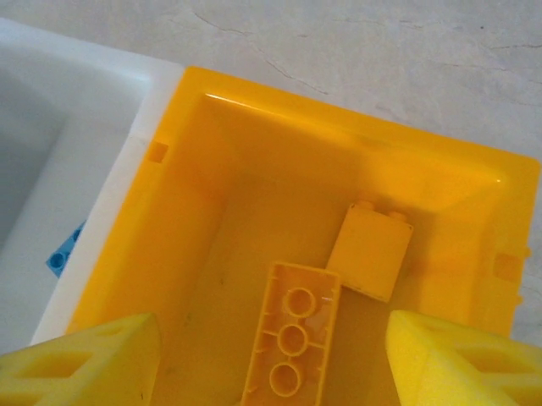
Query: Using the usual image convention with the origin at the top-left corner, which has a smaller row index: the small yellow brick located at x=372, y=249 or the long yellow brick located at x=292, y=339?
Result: The small yellow brick
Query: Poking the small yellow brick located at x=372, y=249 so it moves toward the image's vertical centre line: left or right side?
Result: Right
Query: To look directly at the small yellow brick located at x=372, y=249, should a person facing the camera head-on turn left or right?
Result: Left
